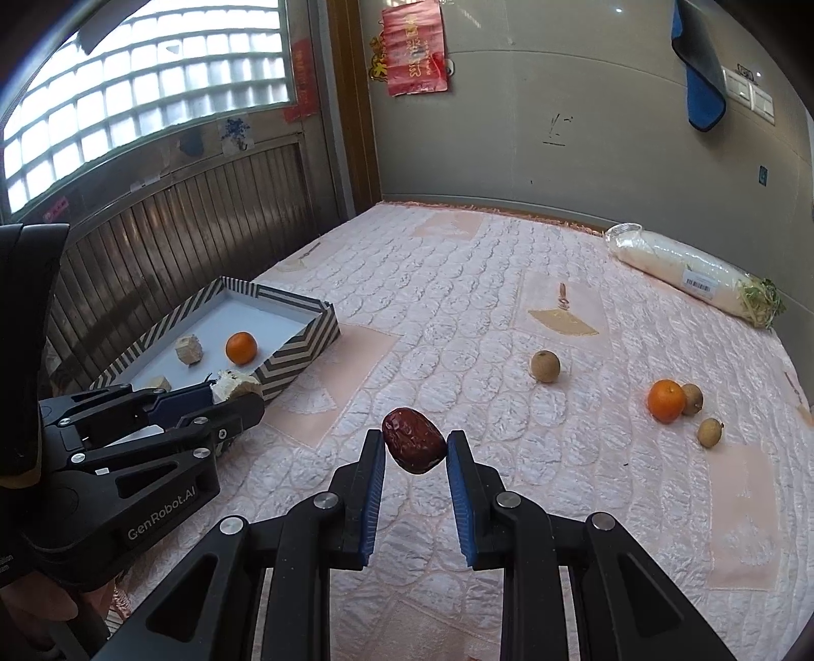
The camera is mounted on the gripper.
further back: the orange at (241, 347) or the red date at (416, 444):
orange
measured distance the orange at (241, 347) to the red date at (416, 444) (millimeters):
225
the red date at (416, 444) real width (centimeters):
2.7
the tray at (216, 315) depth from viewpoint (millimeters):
356
